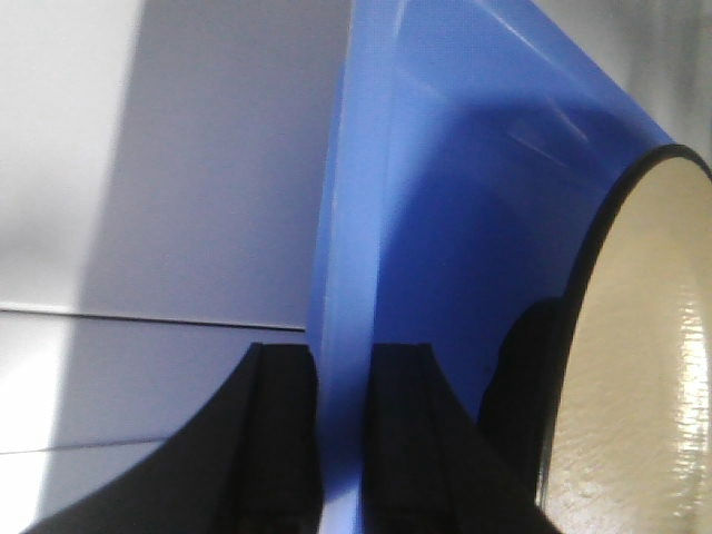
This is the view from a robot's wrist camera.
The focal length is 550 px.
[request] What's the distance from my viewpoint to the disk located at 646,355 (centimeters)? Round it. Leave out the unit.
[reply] 22
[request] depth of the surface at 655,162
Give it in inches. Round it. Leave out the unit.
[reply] 7
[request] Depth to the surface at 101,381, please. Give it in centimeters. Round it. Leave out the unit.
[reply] 18
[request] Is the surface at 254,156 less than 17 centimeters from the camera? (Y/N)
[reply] N
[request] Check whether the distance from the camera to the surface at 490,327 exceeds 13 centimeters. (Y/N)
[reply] Y
